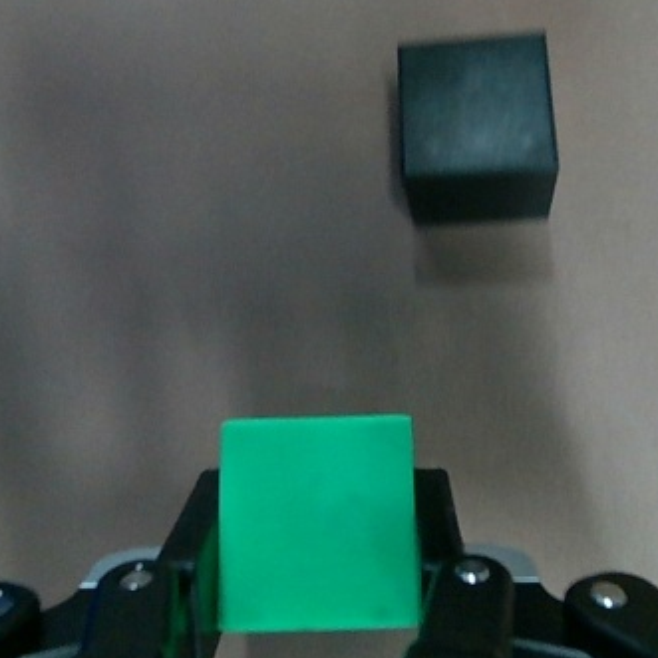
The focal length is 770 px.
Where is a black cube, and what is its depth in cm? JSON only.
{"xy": [478, 118], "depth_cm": 16.8}
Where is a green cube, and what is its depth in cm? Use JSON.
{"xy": [319, 533], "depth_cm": 12.8}
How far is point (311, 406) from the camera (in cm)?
19.2
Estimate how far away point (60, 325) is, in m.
0.210
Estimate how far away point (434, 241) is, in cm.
20.0
